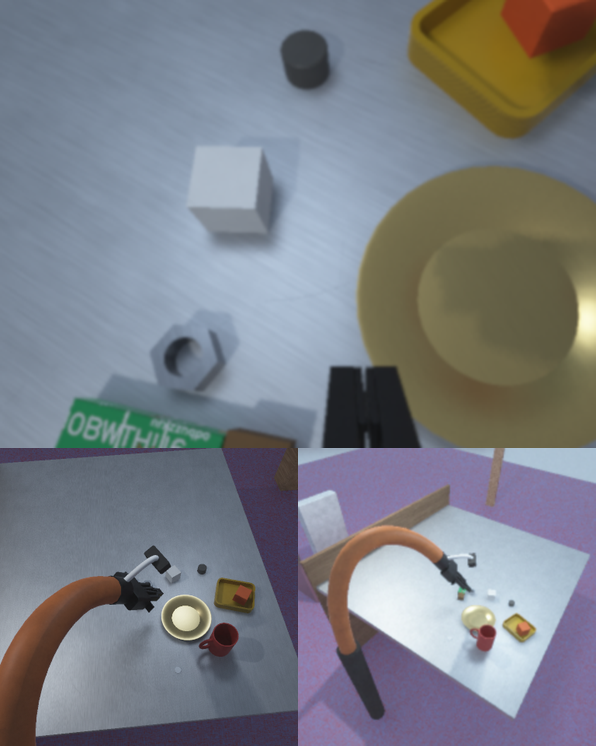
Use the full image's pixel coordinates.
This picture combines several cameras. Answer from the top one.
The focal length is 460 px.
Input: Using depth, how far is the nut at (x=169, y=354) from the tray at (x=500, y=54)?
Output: Roughly 0.28 meters.
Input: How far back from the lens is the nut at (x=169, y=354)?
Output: Roughly 0.25 meters.
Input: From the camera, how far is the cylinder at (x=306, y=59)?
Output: Roughly 0.30 meters.
